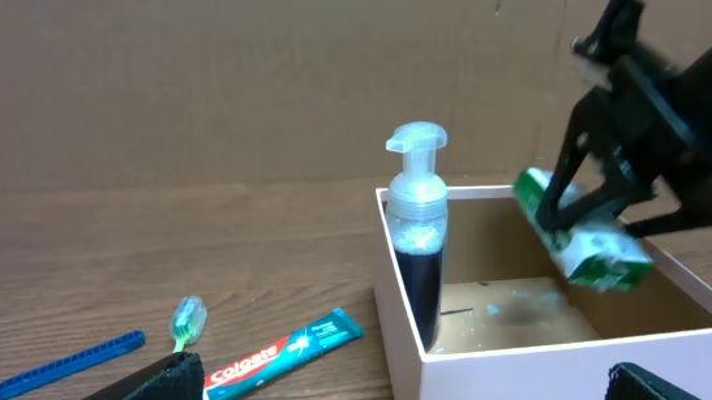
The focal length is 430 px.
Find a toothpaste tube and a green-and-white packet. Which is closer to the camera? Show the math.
Toothpaste tube: pixel (316, 339), depth ≈ 32.0 cm
Green-and-white packet: pixel (600, 257), depth ≈ 23.9 cm
Depths: 23.9 < 32.0
Closer: green-and-white packet
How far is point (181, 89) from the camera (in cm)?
51.4
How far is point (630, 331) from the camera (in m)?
0.325
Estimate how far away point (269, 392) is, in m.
0.291
